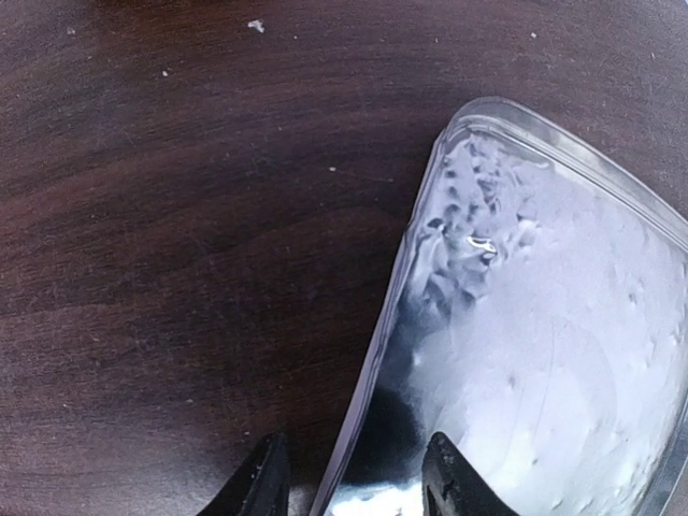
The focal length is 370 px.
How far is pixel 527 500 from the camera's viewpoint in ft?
0.351

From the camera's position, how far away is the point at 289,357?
96mm

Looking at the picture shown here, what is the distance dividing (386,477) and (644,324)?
0.410 ft

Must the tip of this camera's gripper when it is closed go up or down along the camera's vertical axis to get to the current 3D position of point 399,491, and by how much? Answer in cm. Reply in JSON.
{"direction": "down", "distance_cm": 2.0}

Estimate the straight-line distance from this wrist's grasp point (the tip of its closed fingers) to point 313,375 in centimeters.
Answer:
2.5

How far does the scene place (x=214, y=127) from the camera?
0.095 meters

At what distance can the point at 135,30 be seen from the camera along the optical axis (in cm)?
9.1

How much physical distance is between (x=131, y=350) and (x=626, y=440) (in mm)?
199

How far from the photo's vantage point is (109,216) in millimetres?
88

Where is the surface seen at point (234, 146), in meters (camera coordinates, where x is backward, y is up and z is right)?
(-0.096, 0.030, -0.032)

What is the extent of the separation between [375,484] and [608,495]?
0.409 feet

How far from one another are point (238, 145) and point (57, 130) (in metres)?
0.063

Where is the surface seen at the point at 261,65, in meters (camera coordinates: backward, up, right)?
(-0.098, 0.057, -0.027)

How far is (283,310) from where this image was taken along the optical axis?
0.096 m

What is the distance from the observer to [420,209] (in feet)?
0.331

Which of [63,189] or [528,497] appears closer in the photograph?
[63,189]

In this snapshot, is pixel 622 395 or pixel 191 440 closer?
pixel 191 440

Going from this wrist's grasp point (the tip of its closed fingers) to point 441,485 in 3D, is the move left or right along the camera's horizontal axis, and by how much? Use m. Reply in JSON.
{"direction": "right", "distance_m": 0.020}

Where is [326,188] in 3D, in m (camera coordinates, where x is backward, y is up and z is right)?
(-0.100, 0.018, -0.006)

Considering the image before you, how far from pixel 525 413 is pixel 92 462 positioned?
14.4 centimetres

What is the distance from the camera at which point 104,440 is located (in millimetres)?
84

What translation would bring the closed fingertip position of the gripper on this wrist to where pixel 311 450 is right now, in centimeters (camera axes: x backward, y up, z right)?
(-0.4, -0.3, -1.3)

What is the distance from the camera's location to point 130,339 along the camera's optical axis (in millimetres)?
88

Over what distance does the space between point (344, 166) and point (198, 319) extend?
0.193 feet
